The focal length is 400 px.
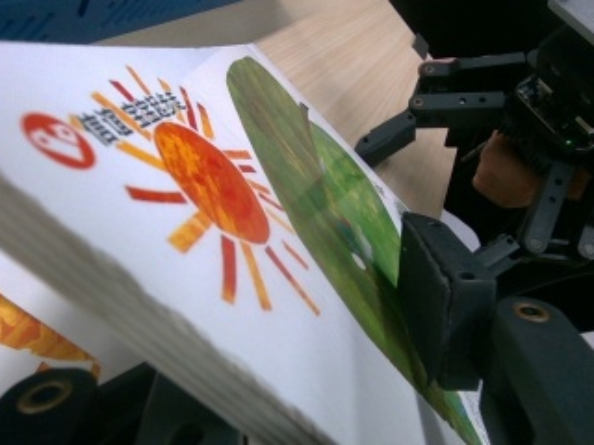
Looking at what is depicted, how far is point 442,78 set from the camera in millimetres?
234

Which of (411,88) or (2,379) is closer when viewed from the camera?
(2,379)

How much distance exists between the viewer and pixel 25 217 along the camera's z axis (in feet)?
0.139

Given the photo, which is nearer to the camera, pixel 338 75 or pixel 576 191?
pixel 576 191

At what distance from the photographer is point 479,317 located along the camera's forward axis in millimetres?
75

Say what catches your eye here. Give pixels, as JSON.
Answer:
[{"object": "cover", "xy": [193, 186]}]

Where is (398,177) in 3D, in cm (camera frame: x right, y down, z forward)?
(6.6, -3.0, 26.3)

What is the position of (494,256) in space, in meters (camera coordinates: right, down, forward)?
(0.093, 0.016, 0.187)

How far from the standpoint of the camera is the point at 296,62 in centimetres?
24.3

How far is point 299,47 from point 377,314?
0.208 metres

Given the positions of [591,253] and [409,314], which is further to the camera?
[591,253]

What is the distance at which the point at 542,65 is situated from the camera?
0.187 metres

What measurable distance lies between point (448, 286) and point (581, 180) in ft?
0.562

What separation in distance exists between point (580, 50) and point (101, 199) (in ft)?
0.677

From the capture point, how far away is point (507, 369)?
0.206 ft

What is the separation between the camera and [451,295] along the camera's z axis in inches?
2.93

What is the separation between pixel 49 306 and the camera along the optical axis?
0.107 m

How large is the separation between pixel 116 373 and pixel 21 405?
44 mm
